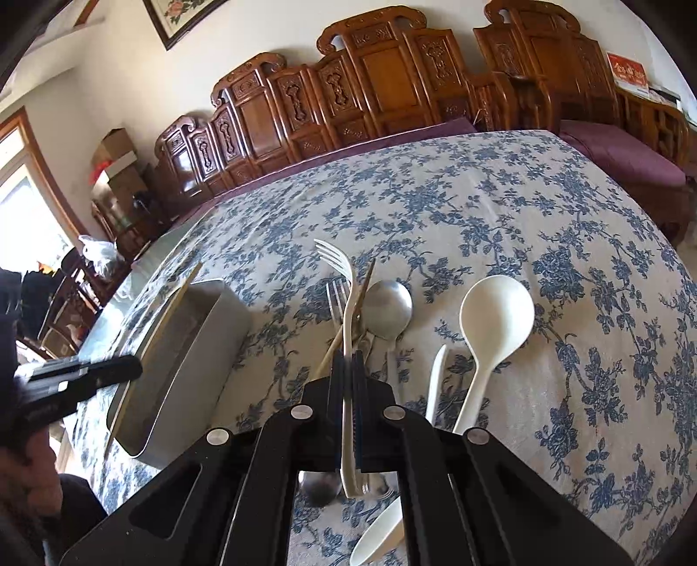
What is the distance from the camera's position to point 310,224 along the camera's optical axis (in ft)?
1.309

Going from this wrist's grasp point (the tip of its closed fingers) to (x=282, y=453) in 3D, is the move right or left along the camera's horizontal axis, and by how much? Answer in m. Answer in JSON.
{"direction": "left", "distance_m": 0.019}

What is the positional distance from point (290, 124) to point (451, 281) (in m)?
1.304

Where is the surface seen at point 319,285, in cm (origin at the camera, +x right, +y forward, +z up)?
(-3.0, 28.6, 0.9)

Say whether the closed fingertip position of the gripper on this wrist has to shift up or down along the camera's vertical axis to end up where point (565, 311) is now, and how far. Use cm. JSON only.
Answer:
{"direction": "up", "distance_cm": 2.3}

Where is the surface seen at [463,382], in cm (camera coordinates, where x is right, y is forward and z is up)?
(7.9, 16.2, -5.9)

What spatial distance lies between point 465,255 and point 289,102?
4.277 ft

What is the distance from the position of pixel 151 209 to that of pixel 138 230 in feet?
0.595

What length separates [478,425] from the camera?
5.42 inches

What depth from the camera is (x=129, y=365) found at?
0.478ft

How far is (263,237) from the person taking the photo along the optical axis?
43.3 centimetres

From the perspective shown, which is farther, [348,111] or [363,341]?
[348,111]

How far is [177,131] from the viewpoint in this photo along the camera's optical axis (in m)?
1.286

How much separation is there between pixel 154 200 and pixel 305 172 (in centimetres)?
163.9

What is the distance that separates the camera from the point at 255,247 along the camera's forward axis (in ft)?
1.372

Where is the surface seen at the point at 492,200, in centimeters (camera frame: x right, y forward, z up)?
(18.1, 28.5, 11.7)

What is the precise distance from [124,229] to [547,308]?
7.111ft

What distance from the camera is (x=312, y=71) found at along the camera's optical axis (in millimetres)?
948

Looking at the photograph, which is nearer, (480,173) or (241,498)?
(241,498)

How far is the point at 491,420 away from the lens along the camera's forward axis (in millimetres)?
136

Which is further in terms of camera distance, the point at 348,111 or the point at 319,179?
the point at 348,111

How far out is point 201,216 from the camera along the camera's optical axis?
0.767 metres

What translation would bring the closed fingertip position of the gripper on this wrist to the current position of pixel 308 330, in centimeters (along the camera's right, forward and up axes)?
(-3.7, 11.8, 0.2)

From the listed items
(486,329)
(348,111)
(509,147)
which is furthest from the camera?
(348,111)

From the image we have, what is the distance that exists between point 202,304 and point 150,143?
2071mm

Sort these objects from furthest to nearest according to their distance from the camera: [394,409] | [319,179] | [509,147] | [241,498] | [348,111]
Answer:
[348,111] > [319,179] > [509,147] > [394,409] > [241,498]

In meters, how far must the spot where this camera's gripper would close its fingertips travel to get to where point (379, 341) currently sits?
0.085
